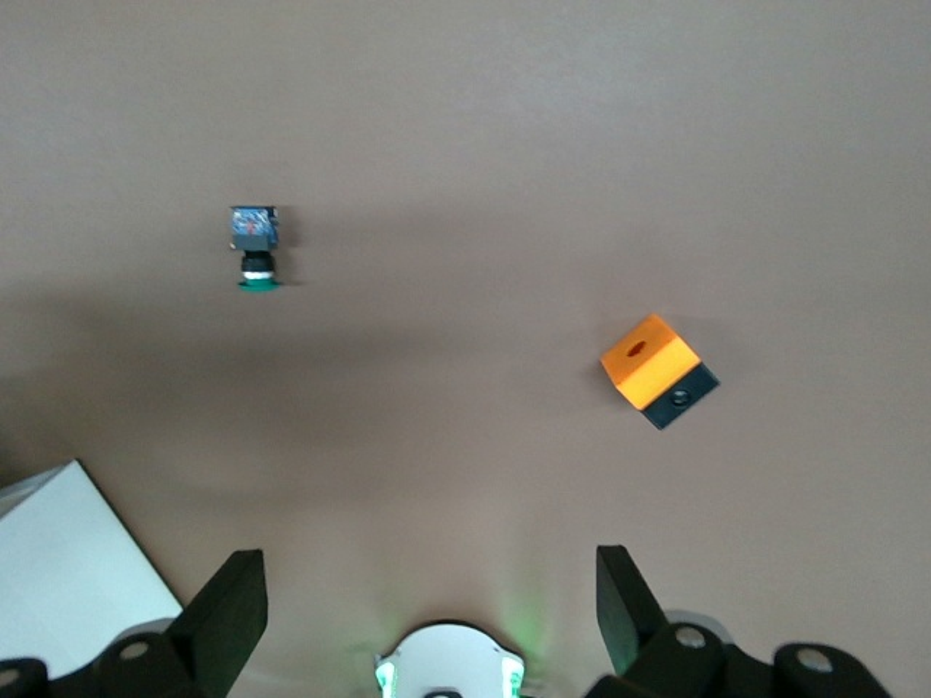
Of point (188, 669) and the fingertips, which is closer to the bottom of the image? Point (188, 669) is nearer the bottom of the image than the fingertips.
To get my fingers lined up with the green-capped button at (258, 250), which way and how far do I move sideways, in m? 0.18 m left to line up with the green-capped button at (258, 250).
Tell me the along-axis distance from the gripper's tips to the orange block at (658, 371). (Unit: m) 0.35 m in the pointing direction.
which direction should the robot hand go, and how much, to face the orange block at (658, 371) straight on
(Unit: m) The offset is 0.19 m right and 0.00 m up.
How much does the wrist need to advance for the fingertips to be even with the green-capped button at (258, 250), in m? 0.38 m ahead.
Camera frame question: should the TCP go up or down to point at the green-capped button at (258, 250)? Move up in the image.
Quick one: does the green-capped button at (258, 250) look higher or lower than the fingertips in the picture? In the picture, the green-capped button at (258, 250) appears higher than the fingertips.
